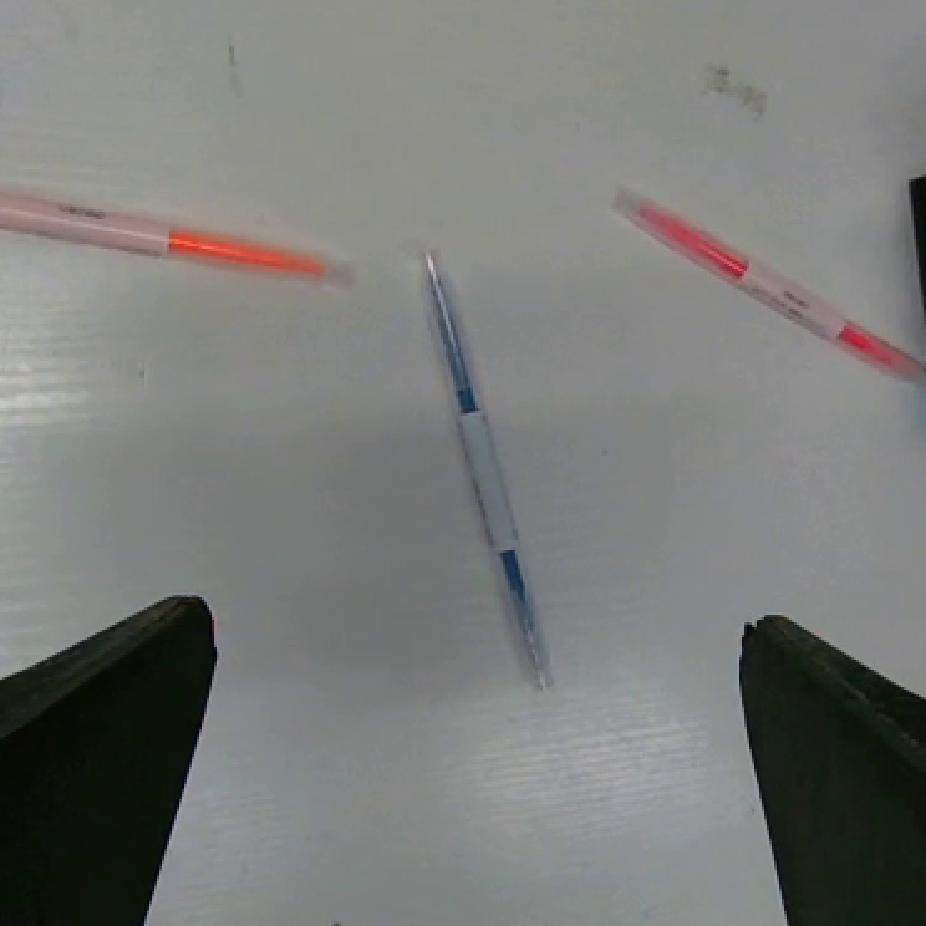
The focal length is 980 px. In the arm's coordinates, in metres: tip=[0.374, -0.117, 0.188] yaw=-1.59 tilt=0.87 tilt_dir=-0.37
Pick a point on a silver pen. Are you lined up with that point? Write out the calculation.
Silver pen: at (469, 411)
Where the gripper would land, going straight down: (288, 527)
Offset right in the image ≈ 0.059 m
Offset up in the image ≈ 0.037 m
Image right, in the arm's axes = (cos(yaw), sin(yaw)) = (cos(-1.59), sin(-1.59)) = (-0.019, -1.000)
Image up, in the arm's axes = (-sin(yaw), cos(yaw)) = (1.000, -0.019)
Move = offset right * image right + offset up * image up = 0.059 * (-0.019, -1.000) + 0.037 * (1.000, -0.019) = (0.036, -0.060) m
Goal = tip + move = (0.374, -0.117) + (0.036, -0.060) = (0.410, -0.177) m
Length of the move = sqrt(0.036^2 + (-0.060)^2) = 0.070 m
Lined up (within 0.02 m)? 0.070 >= 0.02, so no
